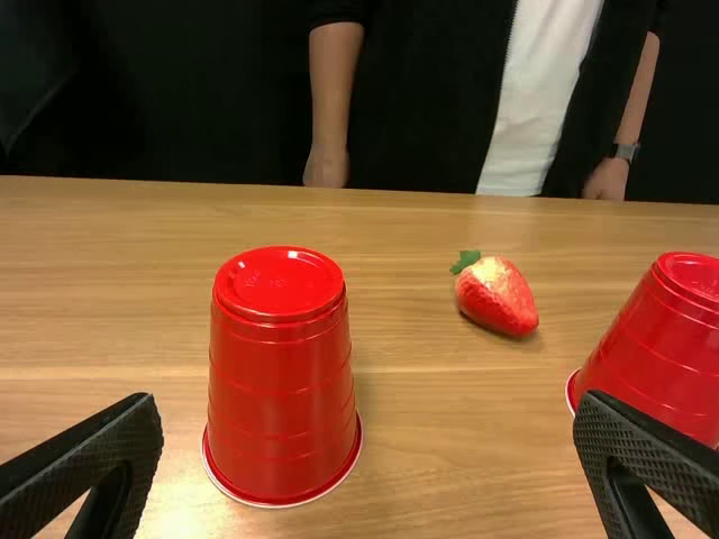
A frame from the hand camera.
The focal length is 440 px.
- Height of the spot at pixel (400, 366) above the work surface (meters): 0.00
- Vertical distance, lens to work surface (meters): 0.23
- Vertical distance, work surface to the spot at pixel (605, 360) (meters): 0.06
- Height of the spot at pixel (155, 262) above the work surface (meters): 0.00
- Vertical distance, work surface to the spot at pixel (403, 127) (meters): 0.08
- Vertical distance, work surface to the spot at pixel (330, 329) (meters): 0.09
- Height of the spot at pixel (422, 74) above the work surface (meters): 0.15
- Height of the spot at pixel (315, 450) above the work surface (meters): 0.03
